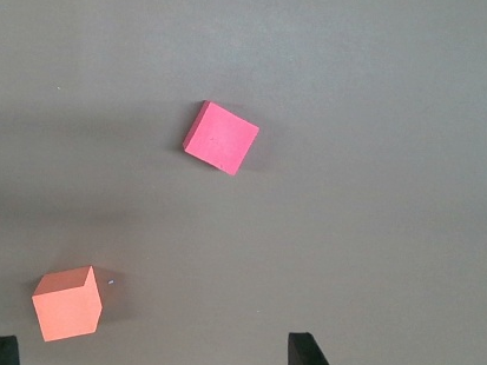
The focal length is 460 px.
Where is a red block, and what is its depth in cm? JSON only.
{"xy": [219, 138], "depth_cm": 49.3}
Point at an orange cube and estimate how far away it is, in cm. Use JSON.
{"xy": [66, 304], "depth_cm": 52.1}
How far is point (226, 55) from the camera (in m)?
0.531
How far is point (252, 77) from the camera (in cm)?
53.7
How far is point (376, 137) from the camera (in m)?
0.558
